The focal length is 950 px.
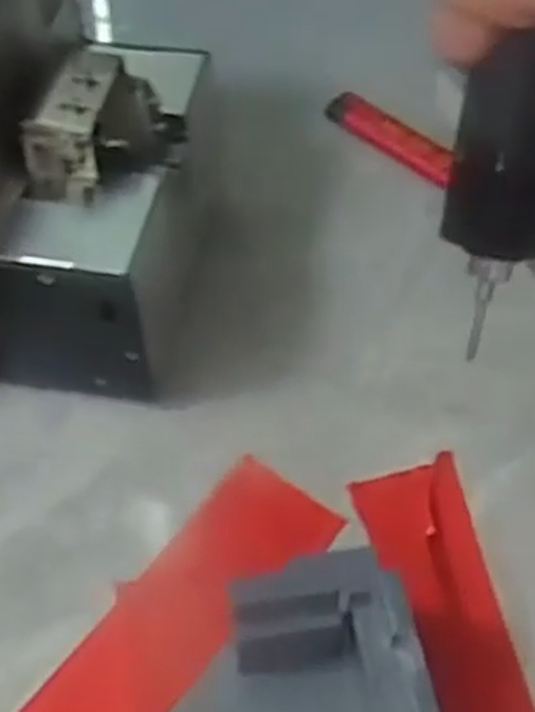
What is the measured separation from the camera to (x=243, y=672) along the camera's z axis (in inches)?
12.25

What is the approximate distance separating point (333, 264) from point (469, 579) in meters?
0.154

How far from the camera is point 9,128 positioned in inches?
13.31

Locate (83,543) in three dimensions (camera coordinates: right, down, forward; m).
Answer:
(-0.068, 0.069, 0.350)

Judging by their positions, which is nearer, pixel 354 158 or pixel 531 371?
pixel 531 371

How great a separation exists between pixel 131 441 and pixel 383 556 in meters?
0.107

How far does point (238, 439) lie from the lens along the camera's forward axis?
374mm

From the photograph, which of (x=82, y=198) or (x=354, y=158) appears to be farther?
(x=354, y=158)

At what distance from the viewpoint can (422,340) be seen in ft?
1.306

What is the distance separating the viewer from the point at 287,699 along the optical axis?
307 millimetres

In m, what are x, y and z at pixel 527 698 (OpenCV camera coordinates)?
(0.082, 0.109, 0.309)

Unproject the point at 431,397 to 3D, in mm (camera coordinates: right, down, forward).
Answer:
(65, 16, 382)

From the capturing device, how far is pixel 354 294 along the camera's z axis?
16.31 inches

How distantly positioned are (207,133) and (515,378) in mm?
183

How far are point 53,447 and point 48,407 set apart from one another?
0.018m

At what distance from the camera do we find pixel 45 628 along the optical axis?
0.331 m

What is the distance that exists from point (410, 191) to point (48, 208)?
0.606ft

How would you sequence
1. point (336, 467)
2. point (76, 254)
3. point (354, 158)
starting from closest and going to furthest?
1. point (76, 254)
2. point (336, 467)
3. point (354, 158)

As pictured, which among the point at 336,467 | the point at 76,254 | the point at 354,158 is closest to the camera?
the point at 76,254

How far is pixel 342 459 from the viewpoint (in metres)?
0.366

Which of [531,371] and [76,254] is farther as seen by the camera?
[531,371]

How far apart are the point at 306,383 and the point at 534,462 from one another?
0.094 m

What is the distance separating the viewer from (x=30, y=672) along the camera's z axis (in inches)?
12.71
